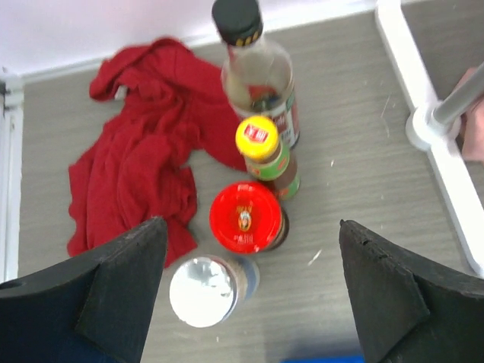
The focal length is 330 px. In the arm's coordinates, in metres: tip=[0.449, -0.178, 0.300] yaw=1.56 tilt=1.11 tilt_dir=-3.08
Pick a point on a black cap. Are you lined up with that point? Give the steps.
Black cap: pixel (234, 26)
Where the gripper would land if it went straight down: (286, 249)
Gap right in the image: about -0.015 m
Gap up in the image: about 0.126 m
Image right, in the arm's axes = (cos(yaw), sin(yaw)) = (cos(1.56), sin(1.56)) = (0.011, 1.000)
Image up, in the arm's axes = (-sin(yaw), cos(yaw)) = (-1.000, 0.011)
Move = gap right * image right + gap up * image up = -0.015 * (0.011, 1.000) + 0.126 * (-1.000, 0.011) = (-0.126, -0.014) m
Goal = tip + move = (0.449, -0.178) + (-0.126, -0.014) = (0.323, -0.192) m
Distance to move = sqrt((-0.126)^2 + (-0.014)^2) = 0.127 m
Lined up (within 0.02 m)? 0.127 >= 0.02, so no
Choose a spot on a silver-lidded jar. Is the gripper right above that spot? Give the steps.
Silver-lidded jar: pixel (214, 281)
Where the gripper would land if it went straight down: (286, 249)
Gap right in the image: about -0.054 m
Gap up in the image: about -0.033 m
Image right, in the arm's axes = (cos(yaw), sin(yaw)) = (cos(1.56), sin(1.56)) = (0.011, 1.000)
Image up, in the arm's axes = (-sin(yaw), cos(yaw)) = (-1.000, 0.011)
Move = gap right * image right + gap up * image up = -0.054 * (0.011, 1.000) + (-0.033) * (-1.000, 0.011) = (0.032, -0.054) m
Goal = tip + move = (0.449, -0.178) + (0.032, -0.054) = (0.481, -0.232) m
Distance to move = sqrt(0.032^2 + (-0.054)^2) = 0.063 m
Lined up (within 0.02 m)? 0.063 >= 0.02, so no
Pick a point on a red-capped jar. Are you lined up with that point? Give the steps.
Red-capped jar: pixel (247, 216)
Where the gripper would land if it went straight down: (286, 249)
Gap right in the image: about -0.027 m
Gap up in the image: about 0.024 m
Image right, in the arm's axes = (cos(yaw), sin(yaw)) = (cos(1.56), sin(1.56)) = (0.011, 1.000)
Image up, in the arm's axes = (-sin(yaw), cos(yaw)) = (-1.000, 0.011)
Move = gap right * image right + gap up * image up = -0.027 * (0.011, 1.000) + 0.024 * (-1.000, 0.011) = (-0.024, -0.027) m
Goal = tip + move = (0.449, -0.178) + (-0.024, -0.027) = (0.425, -0.205) m
Distance to move = sqrt((-0.024)^2 + (-0.027)^2) = 0.036 m
Lined up (within 0.02 m)? 0.036 >= 0.02, so no
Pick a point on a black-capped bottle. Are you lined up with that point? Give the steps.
Black-capped bottle: pixel (256, 68)
Where the gripper would land if it went straight down: (286, 249)
Gap right in the image: about -0.008 m
Gap up in the image: about 0.127 m
Image right, in the arm's axes = (cos(yaw), sin(yaw)) = (cos(1.56), sin(1.56)) = (0.011, 1.000)
Image up, in the arm's axes = (-sin(yaw), cos(yaw)) = (-1.000, 0.011)
Move = gap right * image right + gap up * image up = -0.008 * (0.011, 1.000) + 0.127 * (-1.000, 0.011) = (-0.127, -0.007) m
Goal = tip + move = (0.449, -0.178) + (-0.127, -0.007) = (0.322, -0.185) m
Distance to move = sqrt((-0.127)^2 + (-0.007)^2) = 0.127 m
Lined up (within 0.02 m)? 0.127 >= 0.02, so no
